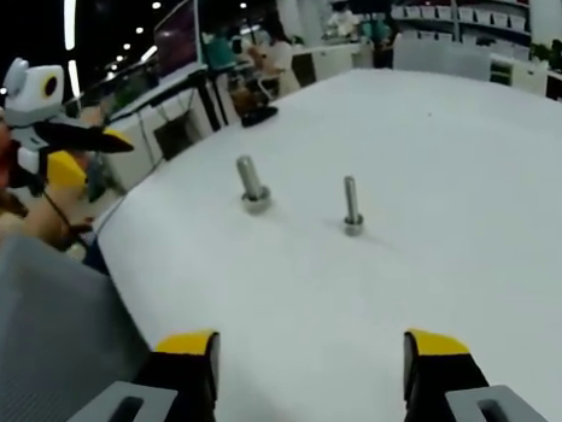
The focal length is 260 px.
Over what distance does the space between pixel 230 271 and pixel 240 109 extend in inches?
96.41

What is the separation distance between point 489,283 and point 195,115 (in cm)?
247.3

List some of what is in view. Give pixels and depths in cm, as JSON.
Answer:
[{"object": "large bolt", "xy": [252, 186], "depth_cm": 30.1}]

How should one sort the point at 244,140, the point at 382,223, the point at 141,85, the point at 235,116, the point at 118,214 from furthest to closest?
the point at 141,85 → the point at 235,116 → the point at 244,140 → the point at 118,214 → the point at 382,223

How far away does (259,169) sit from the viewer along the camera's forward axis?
407mm

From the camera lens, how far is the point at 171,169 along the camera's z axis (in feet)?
1.744

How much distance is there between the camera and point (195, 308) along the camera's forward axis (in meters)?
0.222

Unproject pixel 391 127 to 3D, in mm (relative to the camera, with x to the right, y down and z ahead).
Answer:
(204, -160, 431)

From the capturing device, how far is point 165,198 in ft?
1.387

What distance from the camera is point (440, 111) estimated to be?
0.460 metres

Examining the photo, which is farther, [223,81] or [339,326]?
[223,81]

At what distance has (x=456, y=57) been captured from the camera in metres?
0.722

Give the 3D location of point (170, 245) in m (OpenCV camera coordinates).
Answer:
(-0.144, 0.043, 0.310)

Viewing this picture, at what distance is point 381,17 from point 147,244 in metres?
4.256

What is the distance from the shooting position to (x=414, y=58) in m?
0.868

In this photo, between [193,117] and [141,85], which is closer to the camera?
[193,117]

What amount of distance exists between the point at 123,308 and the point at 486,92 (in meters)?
1.037

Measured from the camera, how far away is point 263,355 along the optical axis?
0.561 feet
